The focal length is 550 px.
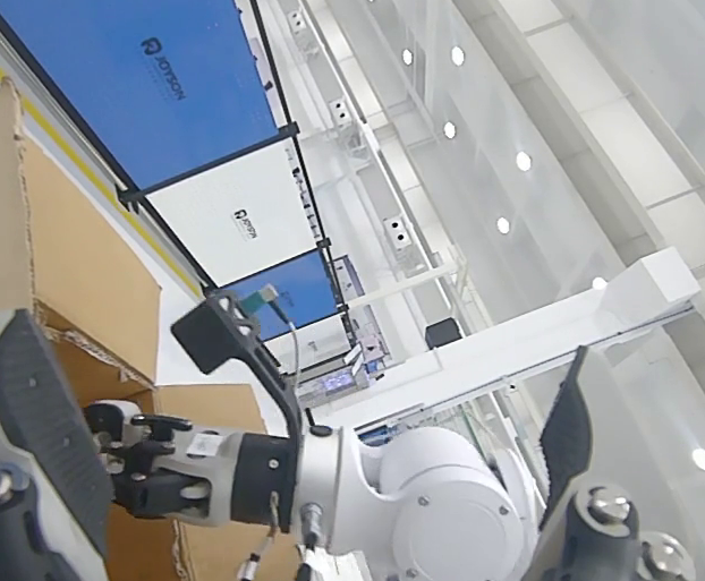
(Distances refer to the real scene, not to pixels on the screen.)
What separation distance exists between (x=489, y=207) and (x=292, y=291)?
17.878 feet

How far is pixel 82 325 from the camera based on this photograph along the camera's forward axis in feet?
1.456

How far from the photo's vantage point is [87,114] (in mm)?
2711

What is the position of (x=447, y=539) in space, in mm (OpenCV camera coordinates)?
(53, 138, 294)

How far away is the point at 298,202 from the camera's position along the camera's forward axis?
4015mm

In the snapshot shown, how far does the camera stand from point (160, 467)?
314 millimetres

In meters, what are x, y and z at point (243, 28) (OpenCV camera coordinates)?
(-0.538, -1.291, 2.691)

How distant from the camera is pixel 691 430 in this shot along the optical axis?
708.1 centimetres

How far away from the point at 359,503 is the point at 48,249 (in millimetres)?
307

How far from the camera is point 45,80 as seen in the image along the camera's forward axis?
8.131 ft

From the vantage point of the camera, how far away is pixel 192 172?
3355 mm

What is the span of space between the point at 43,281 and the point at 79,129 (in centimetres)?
279.1

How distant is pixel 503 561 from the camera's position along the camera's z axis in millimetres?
297

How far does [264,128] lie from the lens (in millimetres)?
3295

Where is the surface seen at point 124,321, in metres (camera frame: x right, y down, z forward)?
(-0.225, 0.029, 0.520)

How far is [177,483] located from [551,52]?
8663mm
